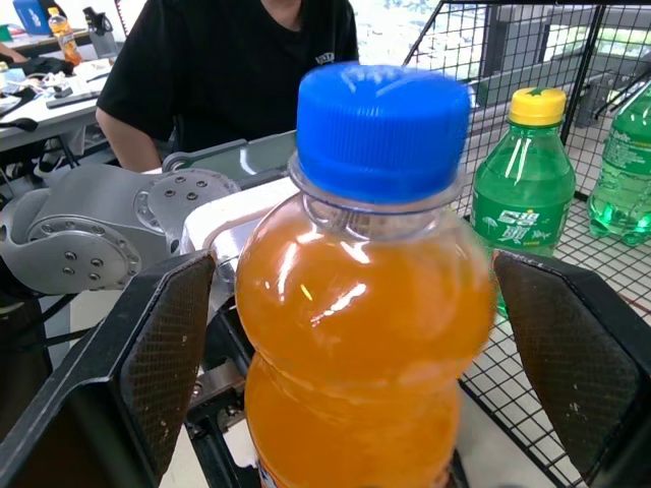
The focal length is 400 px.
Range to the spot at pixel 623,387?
The camera is 0.060 meters from the spot at pixel 623,387.
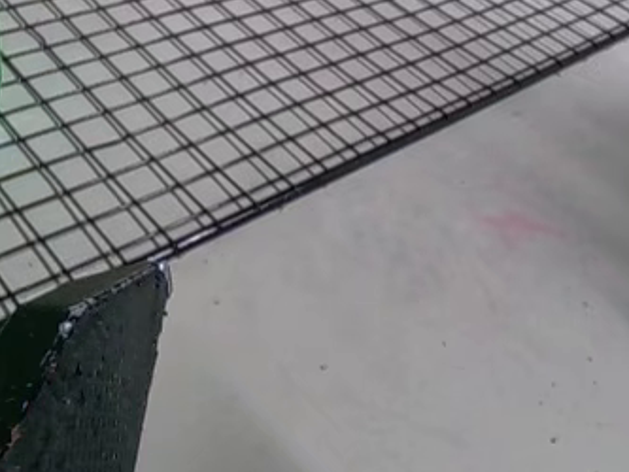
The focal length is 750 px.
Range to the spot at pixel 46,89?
The camera is 0.222 meters from the spot at pixel 46,89.
